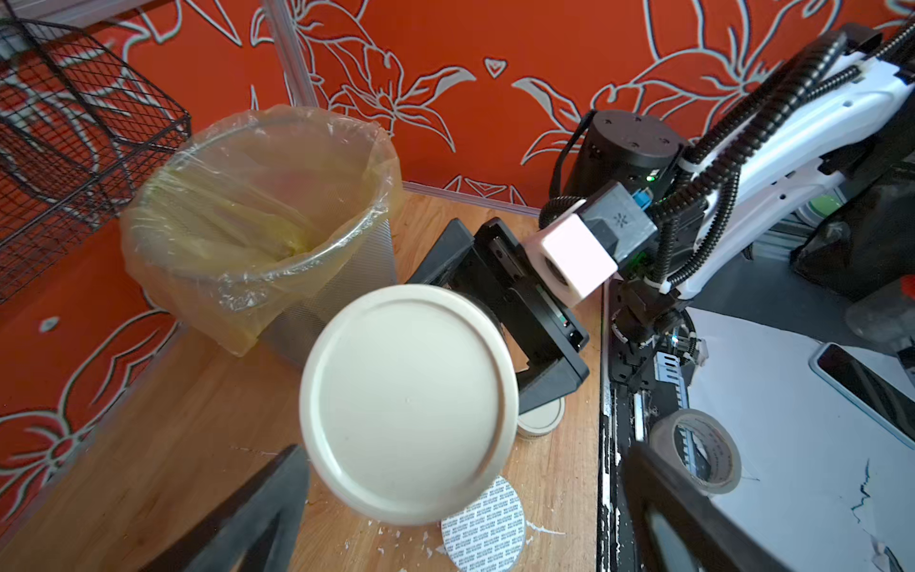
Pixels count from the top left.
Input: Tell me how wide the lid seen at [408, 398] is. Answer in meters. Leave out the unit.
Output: 0.080
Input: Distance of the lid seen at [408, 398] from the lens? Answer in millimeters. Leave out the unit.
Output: 118
